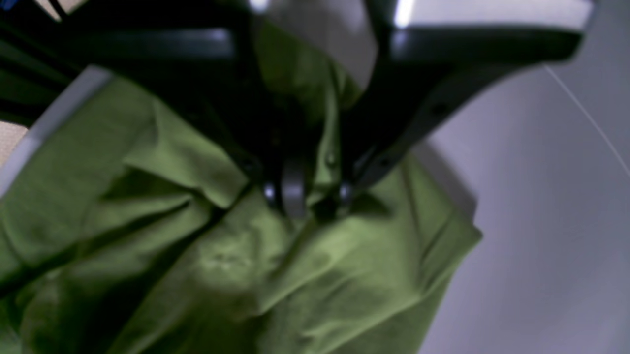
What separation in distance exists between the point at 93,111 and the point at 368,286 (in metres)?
0.148

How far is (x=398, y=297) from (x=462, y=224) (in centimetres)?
4.9

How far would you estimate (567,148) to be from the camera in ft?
0.499

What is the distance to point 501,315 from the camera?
140mm

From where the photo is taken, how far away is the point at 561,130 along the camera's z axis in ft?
0.500

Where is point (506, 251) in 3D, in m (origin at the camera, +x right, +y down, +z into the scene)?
(0.104, 0.041, 0.143)

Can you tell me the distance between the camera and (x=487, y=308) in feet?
0.457

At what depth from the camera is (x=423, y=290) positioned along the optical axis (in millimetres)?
128

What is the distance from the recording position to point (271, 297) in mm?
120

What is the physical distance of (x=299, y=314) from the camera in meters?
0.121

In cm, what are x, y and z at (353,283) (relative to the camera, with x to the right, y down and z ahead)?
(1.9, 5.3, 12.4)

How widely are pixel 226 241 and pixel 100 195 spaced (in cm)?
5.7

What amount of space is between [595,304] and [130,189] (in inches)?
10.27

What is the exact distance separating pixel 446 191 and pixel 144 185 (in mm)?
151

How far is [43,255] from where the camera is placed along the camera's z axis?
0.354ft

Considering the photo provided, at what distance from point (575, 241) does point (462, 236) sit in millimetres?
76

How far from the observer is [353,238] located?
0.403 feet

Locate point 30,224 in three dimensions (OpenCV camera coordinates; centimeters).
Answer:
(-11.7, 2.0, 10.6)
